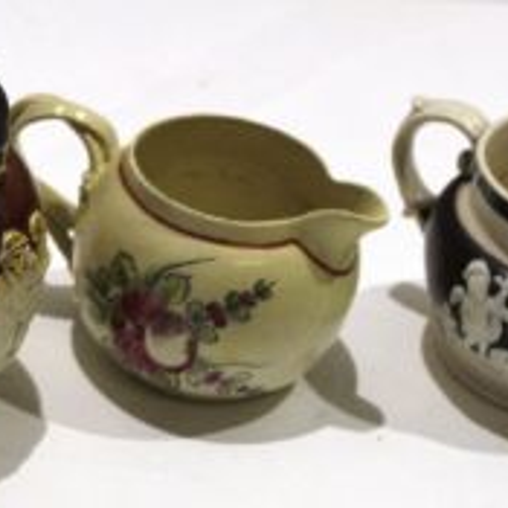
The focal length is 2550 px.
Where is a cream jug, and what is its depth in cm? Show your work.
Location: (210, 251)
Opposite edges: (18, 114), (343, 312)
Apparent size = sqrt((343 - 18)^2 + (312 - 114)^2) = 381 px
Physical size ≈ 10.7 cm
Distance from the camera = focal length * physical size / apparent size = 2550 * 10.7 / 381 = 71.6 cm
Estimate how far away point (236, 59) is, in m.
0.963
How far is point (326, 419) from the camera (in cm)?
74.8
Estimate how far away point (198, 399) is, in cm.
74.4
